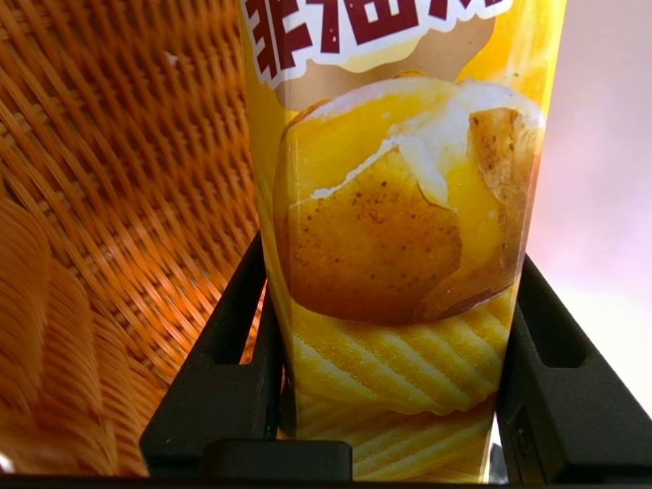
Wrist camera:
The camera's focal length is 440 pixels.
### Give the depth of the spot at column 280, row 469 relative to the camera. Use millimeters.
65

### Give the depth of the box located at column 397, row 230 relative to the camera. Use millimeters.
75

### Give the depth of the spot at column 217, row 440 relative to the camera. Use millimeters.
69

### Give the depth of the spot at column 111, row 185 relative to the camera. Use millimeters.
150

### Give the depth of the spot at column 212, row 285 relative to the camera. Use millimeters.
188

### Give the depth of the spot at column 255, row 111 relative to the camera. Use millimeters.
77

